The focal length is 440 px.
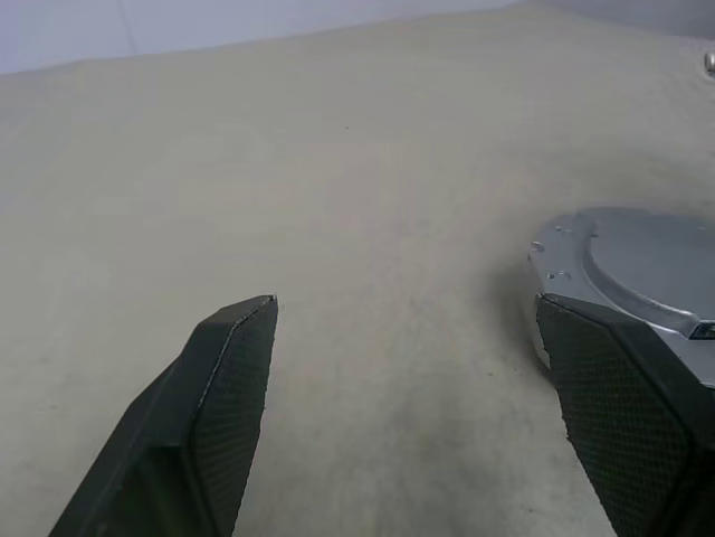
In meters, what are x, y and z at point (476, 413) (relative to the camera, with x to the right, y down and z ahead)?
(0.042, 0.051, 0.155)

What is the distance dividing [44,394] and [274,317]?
118 mm

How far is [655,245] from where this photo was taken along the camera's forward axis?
0.17 meters

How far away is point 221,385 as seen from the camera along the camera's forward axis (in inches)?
2.66

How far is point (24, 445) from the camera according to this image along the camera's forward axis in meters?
0.14

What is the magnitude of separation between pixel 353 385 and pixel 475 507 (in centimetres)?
5.7

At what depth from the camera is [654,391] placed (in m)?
0.06

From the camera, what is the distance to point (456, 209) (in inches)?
9.95

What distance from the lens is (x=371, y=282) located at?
0.682 feet

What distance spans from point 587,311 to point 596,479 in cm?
3.0

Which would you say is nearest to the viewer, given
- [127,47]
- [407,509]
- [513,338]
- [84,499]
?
[84,499]

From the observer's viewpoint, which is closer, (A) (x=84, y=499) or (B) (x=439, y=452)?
(A) (x=84, y=499)

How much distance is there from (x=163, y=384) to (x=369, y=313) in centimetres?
13.2

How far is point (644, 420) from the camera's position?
6.4 cm

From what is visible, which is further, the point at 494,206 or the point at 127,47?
the point at 127,47

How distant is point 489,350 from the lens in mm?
177

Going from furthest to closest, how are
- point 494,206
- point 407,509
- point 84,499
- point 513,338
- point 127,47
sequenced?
point 127,47, point 494,206, point 513,338, point 407,509, point 84,499

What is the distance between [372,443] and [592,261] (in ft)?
0.35

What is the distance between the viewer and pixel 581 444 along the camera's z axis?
8.2 centimetres

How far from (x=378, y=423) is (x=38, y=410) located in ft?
0.40

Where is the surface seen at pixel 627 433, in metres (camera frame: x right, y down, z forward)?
(0.042, 0.026, 0.068)

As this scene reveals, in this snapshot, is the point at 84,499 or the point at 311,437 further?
the point at 311,437

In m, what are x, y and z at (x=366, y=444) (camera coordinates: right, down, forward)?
(0.003, 0.059, 0.147)
